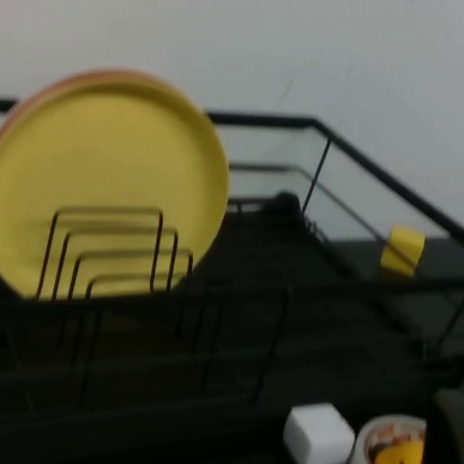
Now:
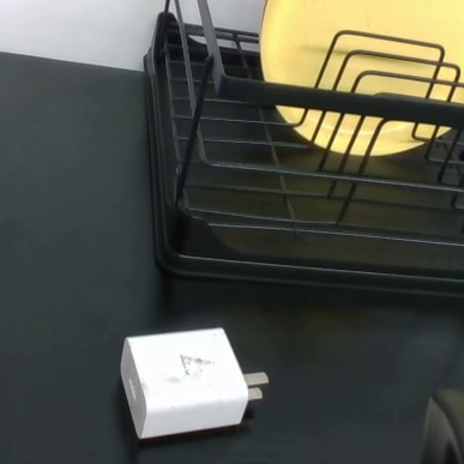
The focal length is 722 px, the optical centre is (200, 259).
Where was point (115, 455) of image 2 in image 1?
out of view
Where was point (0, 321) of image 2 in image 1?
out of view
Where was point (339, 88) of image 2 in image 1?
[72, 255]
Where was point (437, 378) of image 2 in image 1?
out of view
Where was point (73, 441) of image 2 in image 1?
out of view
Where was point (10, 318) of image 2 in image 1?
out of view
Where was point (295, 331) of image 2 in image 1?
out of view
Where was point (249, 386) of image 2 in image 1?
out of view
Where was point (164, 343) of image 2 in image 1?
out of view
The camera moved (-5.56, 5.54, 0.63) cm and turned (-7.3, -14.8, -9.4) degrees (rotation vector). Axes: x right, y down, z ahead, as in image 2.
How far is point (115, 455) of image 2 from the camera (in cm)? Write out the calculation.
Match in image 1: out of view, so can't triangulate
Estimated depth ~ 35.9 cm
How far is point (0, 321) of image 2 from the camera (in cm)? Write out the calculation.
Match in image 1: out of view, so can't triangulate
Estimated depth ~ 41.6 cm
